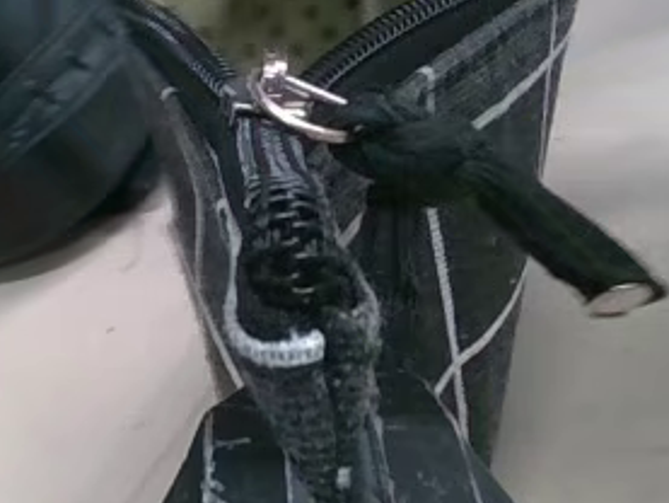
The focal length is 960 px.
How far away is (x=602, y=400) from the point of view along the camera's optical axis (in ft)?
0.694

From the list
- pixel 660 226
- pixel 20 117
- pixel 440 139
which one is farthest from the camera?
pixel 20 117

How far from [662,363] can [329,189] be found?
14.6 cm

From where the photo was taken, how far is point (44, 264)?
426 mm

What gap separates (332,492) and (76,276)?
35.0 centimetres

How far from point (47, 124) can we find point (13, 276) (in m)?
0.088

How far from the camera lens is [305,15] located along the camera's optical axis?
19.6cm

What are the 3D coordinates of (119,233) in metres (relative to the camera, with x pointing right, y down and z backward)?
(-0.094, -0.008, -0.417)

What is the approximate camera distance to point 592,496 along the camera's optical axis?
18.9 cm

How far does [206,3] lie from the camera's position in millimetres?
186

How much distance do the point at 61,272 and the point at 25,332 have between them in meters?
0.041

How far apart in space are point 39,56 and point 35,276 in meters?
0.099

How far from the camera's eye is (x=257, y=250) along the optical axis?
0.255ft

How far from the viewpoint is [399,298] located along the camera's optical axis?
11.3 centimetres

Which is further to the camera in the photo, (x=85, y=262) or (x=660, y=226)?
(x=85, y=262)

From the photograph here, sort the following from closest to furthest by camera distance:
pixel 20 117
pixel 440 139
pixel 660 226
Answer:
pixel 440 139 < pixel 660 226 < pixel 20 117

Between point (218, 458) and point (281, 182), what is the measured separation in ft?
0.080

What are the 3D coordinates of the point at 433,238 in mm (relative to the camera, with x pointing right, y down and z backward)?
(11, -1, -114)

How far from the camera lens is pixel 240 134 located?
0.089 m

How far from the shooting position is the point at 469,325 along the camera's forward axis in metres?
0.142

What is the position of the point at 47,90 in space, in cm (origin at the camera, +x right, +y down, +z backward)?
(-11.4, -6.3, -37.9)

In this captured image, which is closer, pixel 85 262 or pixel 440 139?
pixel 440 139
